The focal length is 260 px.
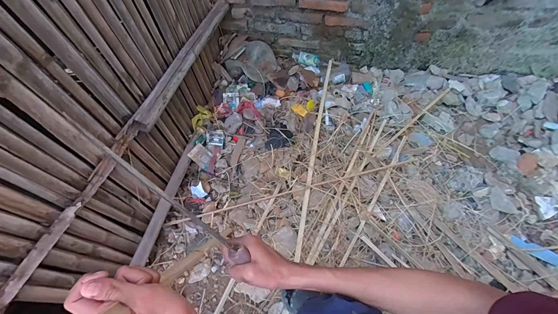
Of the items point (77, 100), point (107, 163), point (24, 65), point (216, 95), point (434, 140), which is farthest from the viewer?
point (216, 95)

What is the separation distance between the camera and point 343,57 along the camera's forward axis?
135.4cm

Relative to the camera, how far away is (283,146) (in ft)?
3.570

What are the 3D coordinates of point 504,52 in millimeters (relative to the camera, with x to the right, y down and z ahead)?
(1072, -496, 1238)

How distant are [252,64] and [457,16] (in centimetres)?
95.4

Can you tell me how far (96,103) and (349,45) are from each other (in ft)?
3.677

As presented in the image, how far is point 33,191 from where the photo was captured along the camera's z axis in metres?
0.585

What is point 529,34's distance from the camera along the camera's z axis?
1.179 metres

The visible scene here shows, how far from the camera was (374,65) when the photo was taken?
4.373 feet

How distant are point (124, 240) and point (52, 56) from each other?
1.862 feet

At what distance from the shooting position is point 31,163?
0.567 meters

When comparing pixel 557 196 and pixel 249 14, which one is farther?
pixel 249 14

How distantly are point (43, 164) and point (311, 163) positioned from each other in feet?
2.723

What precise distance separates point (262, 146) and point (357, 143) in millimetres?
412

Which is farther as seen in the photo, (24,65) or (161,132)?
(161,132)

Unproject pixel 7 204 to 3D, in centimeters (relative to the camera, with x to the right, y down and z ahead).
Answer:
(-57.4, 10.1, 54.2)

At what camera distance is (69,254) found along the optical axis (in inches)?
26.71

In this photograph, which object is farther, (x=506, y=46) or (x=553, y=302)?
(x=506, y=46)

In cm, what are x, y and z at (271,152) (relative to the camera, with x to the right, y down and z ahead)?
(-3.4, -1.9, 112.6)

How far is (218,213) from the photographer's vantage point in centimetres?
101.3

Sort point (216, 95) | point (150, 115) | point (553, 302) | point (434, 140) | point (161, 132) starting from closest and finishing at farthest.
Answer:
point (553, 302)
point (150, 115)
point (161, 132)
point (434, 140)
point (216, 95)

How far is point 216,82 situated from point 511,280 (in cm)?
142.0

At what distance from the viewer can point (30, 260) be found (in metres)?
0.579
